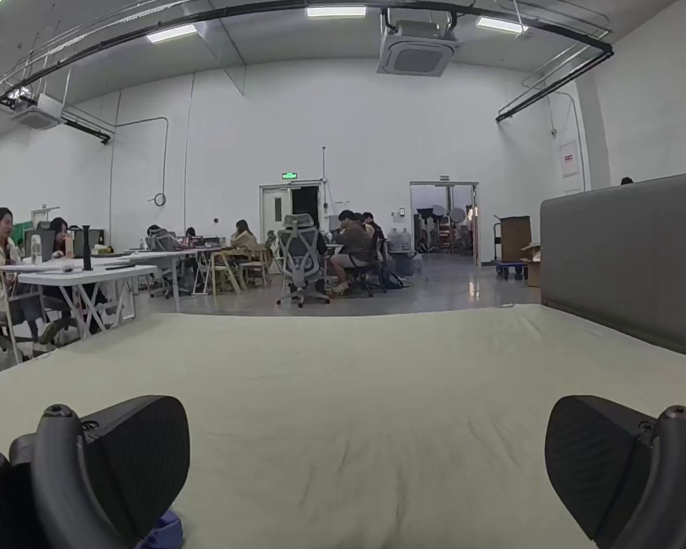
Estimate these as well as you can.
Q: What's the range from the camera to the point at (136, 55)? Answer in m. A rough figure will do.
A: Maybe 5.28 m.
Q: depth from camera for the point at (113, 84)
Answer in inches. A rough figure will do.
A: Roughly 246 in from the viewpoint.
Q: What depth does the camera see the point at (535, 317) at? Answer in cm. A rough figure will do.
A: The point at (535, 317) sits about 118 cm away.
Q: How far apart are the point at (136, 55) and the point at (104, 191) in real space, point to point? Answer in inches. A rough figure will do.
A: Close to 145 in.
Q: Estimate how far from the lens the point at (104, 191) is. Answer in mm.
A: Close to 6966 mm.
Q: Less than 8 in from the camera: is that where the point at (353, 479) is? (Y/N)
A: N
